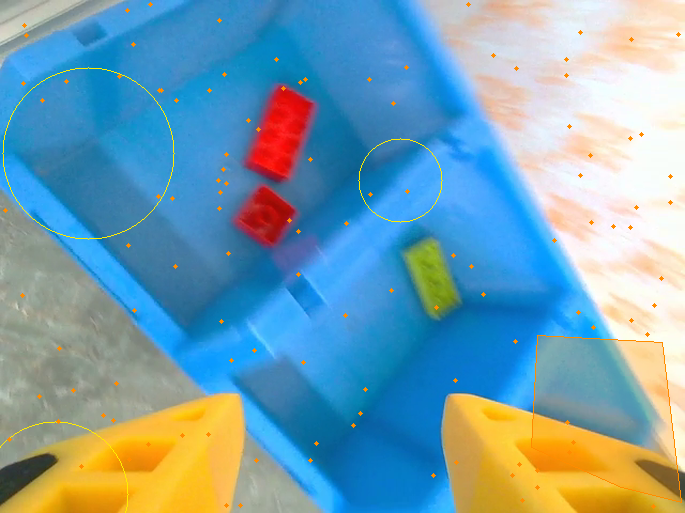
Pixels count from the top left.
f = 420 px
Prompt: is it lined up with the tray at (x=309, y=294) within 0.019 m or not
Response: no

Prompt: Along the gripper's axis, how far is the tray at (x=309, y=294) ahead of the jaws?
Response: 0.112 m

